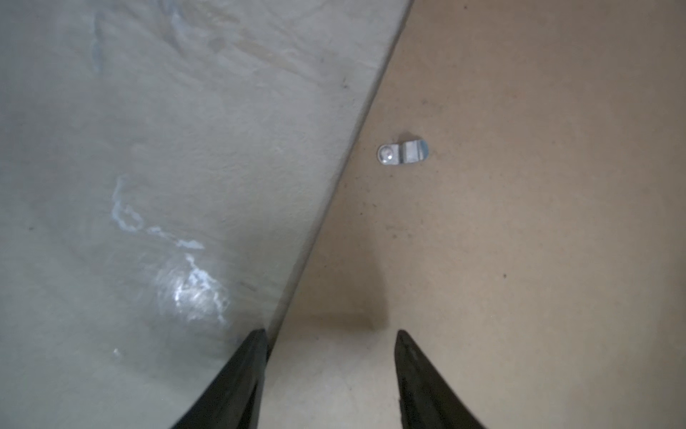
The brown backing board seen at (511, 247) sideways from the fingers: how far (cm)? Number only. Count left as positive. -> -8.7
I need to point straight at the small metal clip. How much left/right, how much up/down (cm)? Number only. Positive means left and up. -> -3.3, 6.3
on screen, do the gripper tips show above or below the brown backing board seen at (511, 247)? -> below
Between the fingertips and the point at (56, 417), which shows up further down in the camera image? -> the point at (56, 417)
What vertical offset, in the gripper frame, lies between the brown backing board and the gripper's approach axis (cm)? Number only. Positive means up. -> 2.1
